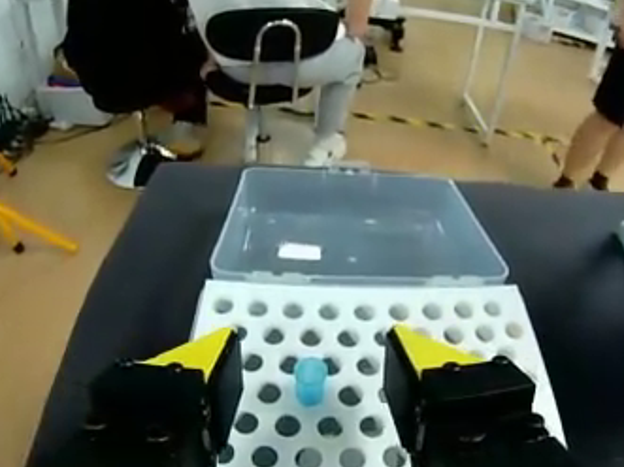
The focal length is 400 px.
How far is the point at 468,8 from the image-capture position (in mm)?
3839

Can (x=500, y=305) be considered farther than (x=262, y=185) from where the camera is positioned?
No

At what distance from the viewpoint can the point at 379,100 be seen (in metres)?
2.03

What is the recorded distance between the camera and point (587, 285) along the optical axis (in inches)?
9.29

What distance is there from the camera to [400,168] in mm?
1610

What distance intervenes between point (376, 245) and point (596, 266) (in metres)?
0.18

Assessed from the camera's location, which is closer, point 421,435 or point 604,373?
point 421,435

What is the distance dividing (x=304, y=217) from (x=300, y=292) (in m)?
0.10

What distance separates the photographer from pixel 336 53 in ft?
3.16

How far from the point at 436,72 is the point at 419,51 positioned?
37.6 cm

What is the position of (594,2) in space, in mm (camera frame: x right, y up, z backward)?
(3072, 2338, -2951)

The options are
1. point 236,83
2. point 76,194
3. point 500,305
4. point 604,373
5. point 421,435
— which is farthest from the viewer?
point 76,194

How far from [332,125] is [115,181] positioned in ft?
2.86

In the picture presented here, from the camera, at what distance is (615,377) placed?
0.605ft

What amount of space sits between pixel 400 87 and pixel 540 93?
3.441 feet

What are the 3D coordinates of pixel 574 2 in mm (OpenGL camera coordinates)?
(2843, 2351, -3068)

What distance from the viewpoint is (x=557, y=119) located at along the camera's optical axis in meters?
2.02

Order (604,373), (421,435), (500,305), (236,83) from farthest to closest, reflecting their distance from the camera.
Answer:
1. (236,83)
2. (604,373)
3. (500,305)
4. (421,435)

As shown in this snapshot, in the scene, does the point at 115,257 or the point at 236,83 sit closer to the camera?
the point at 115,257

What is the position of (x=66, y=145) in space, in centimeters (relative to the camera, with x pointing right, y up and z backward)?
(-116.7, 38.2, -161.6)

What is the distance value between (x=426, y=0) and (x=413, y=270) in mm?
4607

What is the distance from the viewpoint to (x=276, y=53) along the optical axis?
2.768 ft

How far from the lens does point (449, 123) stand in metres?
1.89
